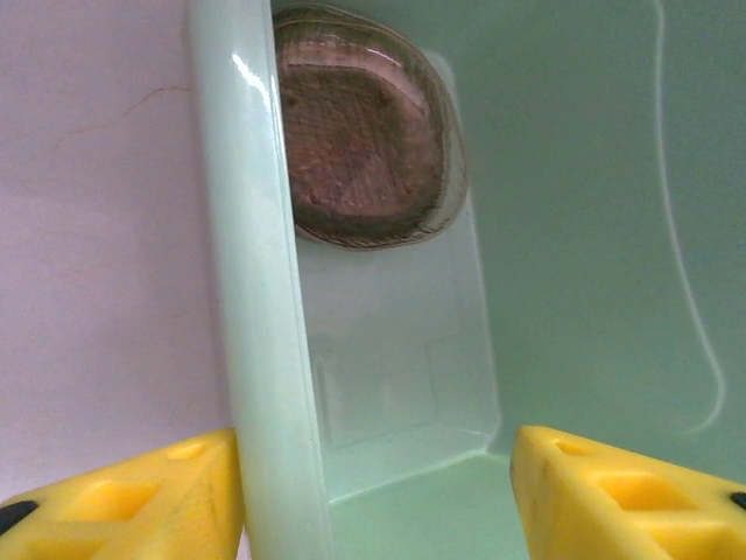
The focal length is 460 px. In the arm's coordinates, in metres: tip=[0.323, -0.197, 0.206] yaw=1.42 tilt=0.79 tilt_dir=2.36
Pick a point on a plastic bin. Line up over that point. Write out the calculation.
Plastic bin: pixel (576, 306)
Going straight down, the gripper lands at: (208, 390)
Gap right in the image ≈ 0.213 m
Gap up in the image ≈ 0.049 m
Image right, in the arm's axes = (cos(yaw), sin(yaw)) = (cos(1.42), sin(1.42)) = (0.150, 0.989)
Image up, in the arm's axes = (-sin(yaw), cos(yaw)) = (-0.989, 0.150)
Move = gap right · image right + gap up · image up = 0.213 · (0.150, 0.989) + 0.049 · (-0.989, 0.150) = (-0.017, 0.218) m
Goal = tip + move = (0.323, -0.197) + (-0.017, 0.218) = (0.306, 0.021) m
Length of the move = √((-0.017)² + 0.218²) = 0.219 m
Lined up to begin with (within 0.02 m)? 0.219 ≥ 0.02, so no
